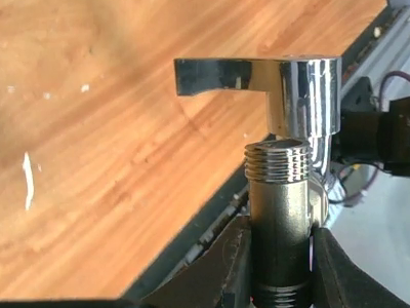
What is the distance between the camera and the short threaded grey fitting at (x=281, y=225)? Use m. 0.123
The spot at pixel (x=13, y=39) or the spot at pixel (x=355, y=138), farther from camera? spot at pixel (x=355, y=138)
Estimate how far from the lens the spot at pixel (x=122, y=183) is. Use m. 0.340
